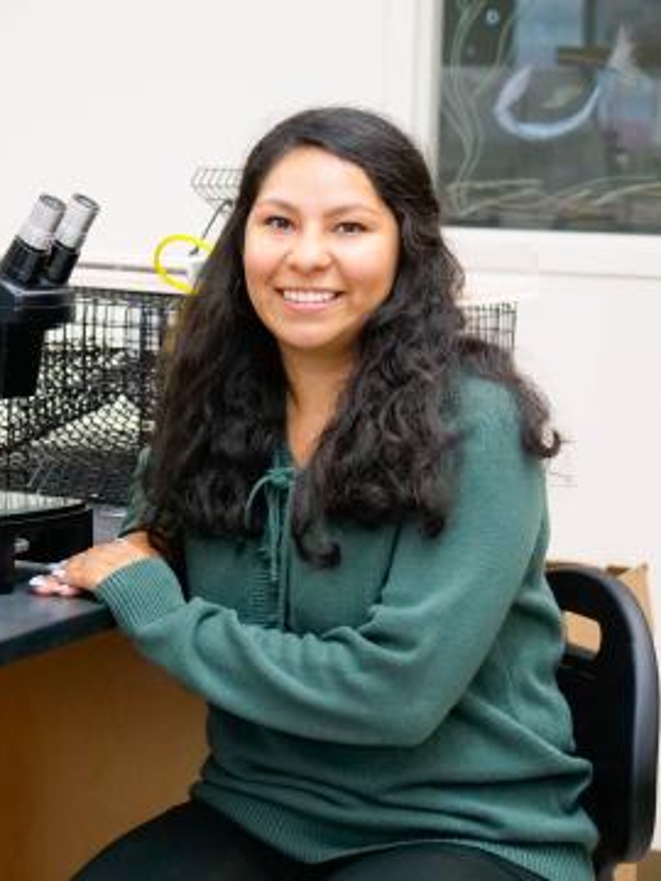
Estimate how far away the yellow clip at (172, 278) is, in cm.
229.7
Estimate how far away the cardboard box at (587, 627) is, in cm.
226.6
